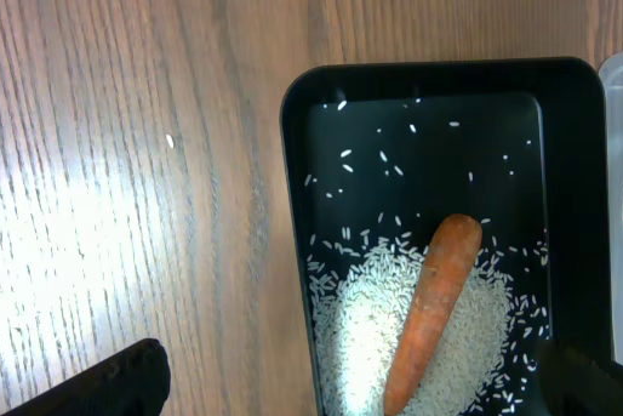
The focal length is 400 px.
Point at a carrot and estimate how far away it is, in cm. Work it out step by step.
Location: (456, 243)
Opposite edges: (408, 310), (445, 323)
Size in the image = √((445 − 408)² + (323 − 310)²) = 39 px
Physical size ≈ 2.2 cm
Distance from the camera = focal length × physical size / size in the image = 400 × 2.2 / 39 = 22.6 cm
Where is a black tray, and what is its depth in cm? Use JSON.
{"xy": [525, 104], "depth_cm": 25.6}
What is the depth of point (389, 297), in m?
0.243
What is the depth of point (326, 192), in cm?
22.8
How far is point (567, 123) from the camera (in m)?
0.244
